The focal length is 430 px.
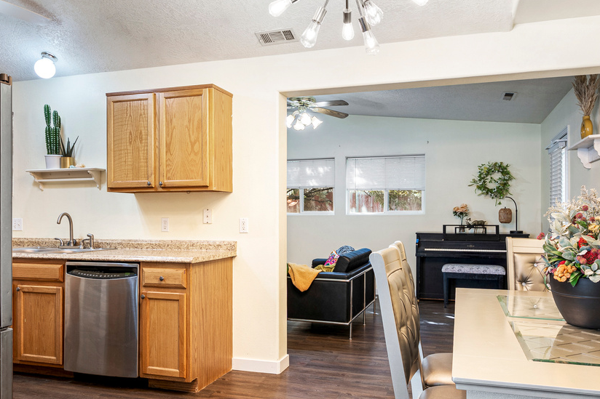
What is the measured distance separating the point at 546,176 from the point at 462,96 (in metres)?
1.85

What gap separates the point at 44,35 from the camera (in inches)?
127

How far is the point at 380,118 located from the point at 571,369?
20.2 ft

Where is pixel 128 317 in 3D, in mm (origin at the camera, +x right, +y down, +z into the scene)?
(-1147, 794, 2967)

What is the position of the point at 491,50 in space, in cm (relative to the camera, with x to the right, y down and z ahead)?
(125, -97, 277)

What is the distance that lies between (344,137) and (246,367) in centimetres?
463

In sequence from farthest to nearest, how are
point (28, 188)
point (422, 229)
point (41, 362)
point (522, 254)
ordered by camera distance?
point (422, 229)
point (28, 188)
point (41, 362)
point (522, 254)

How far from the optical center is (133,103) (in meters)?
3.35

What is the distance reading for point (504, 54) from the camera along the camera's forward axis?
2737 millimetres

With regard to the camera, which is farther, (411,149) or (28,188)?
(411,149)

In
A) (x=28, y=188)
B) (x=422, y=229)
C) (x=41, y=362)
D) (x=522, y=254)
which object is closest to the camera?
(x=522, y=254)

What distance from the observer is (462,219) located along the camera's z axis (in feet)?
20.7

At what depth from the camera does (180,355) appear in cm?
284

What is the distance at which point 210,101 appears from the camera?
3158mm

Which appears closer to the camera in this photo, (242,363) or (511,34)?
(511,34)

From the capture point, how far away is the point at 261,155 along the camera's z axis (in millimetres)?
3348

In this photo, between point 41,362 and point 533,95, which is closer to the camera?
point 41,362

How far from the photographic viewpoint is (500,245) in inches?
223

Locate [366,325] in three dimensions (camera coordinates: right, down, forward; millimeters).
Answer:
(721, 1359, 4614)

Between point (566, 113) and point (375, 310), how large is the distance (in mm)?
3017

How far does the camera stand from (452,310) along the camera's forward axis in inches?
207

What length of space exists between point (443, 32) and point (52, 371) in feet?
12.1

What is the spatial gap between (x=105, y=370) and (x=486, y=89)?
14.1 feet
